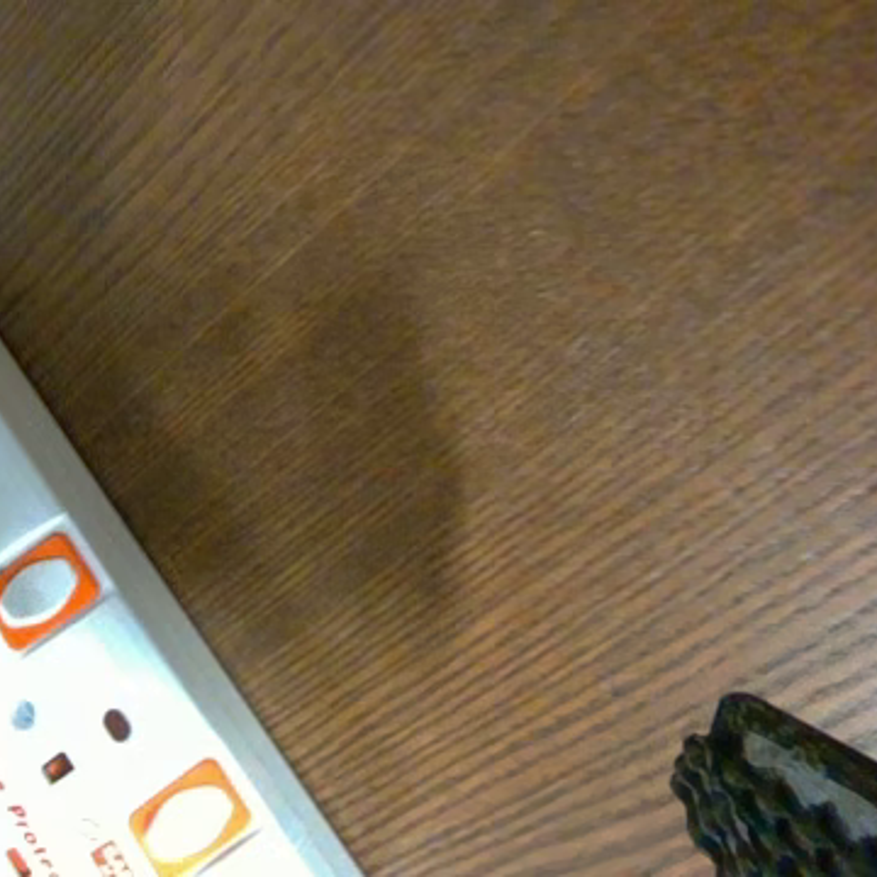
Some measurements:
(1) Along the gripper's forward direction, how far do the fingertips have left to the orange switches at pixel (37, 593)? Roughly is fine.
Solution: 6 centimeters
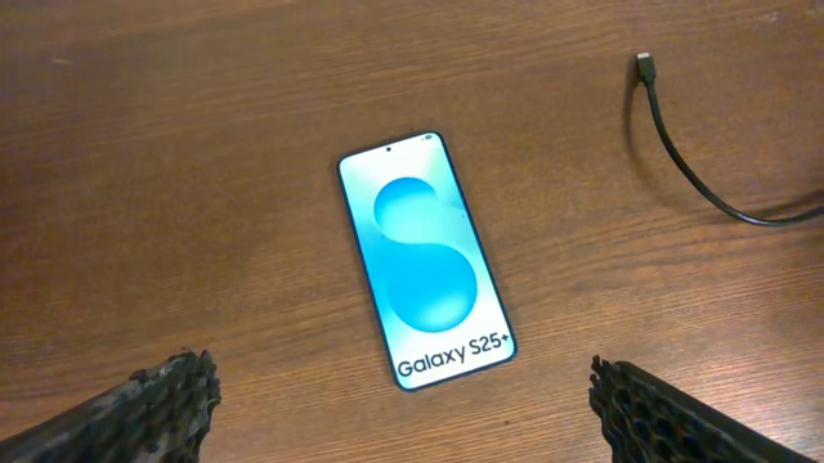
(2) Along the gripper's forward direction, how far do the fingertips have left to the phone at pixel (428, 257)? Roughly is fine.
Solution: 16 centimeters
